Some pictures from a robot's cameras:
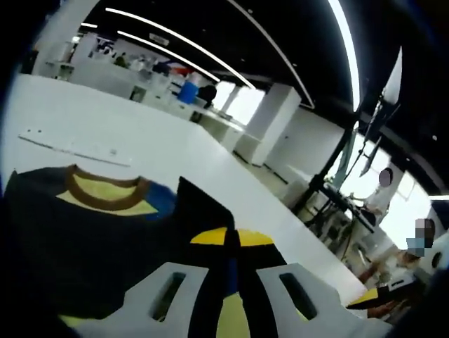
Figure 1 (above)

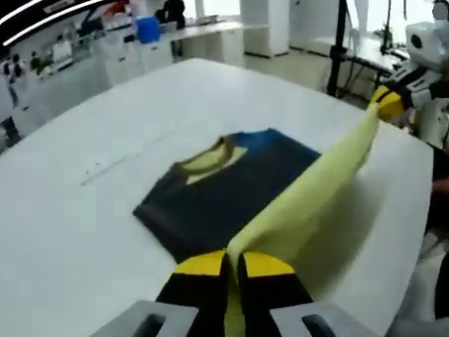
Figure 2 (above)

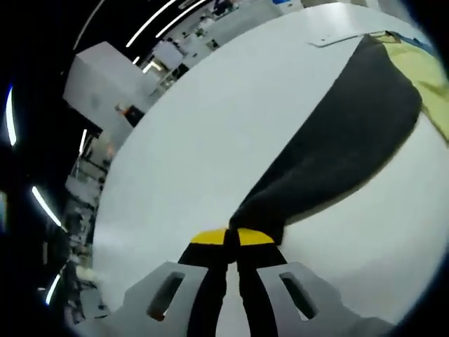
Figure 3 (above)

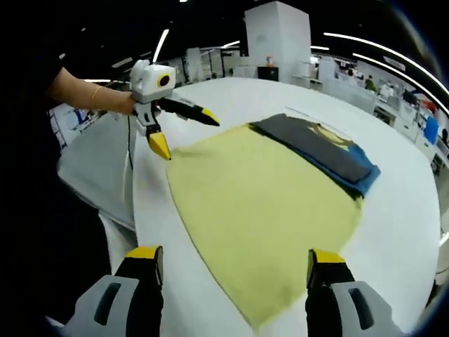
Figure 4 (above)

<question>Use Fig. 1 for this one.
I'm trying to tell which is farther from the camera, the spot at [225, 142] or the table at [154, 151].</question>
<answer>That would be the spot at [225, 142].</answer>
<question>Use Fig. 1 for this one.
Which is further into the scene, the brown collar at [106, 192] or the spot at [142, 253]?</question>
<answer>I think the brown collar at [106, 192].</answer>
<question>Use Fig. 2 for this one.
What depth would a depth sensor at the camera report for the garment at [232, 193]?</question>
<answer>Roughly 34.0 cm from the viewpoint.</answer>
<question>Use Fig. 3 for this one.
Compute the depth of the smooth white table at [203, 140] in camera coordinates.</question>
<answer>Depth: 25.6 cm.</answer>
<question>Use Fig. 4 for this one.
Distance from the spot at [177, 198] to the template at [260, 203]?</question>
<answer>The distance is about 13.0 cm.</answer>
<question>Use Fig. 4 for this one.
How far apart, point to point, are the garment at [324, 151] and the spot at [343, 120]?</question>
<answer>Looks like 32.8 cm.</answer>
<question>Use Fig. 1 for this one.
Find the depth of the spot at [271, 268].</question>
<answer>It's roughly 5.8 cm from the lens.</answer>
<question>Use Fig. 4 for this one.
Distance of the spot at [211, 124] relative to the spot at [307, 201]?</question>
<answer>It's about 22.8 cm.</answer>
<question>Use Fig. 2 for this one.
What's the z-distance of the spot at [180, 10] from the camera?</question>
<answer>About 334.2 cm from the camera.</answer>
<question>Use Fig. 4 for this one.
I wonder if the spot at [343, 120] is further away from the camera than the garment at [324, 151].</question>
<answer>yes</answer>
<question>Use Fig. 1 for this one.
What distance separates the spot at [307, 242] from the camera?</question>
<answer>That's 31.3 cm.</answer>
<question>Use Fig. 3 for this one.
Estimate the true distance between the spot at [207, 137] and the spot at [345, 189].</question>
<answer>Around 21.8 cm.</answer>
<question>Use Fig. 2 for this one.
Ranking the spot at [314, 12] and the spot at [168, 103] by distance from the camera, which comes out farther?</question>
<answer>Probably the spot at [314, 12].</answer>
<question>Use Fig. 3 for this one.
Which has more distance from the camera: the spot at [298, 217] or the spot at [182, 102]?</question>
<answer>The spot at [182, 102], by depth.</answer>
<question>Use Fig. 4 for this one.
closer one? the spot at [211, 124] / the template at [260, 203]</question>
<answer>The nearer one is the template at [260, 203].</answer>
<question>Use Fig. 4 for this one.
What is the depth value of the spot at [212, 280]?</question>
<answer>Approximately 13.6 cm.</answer>
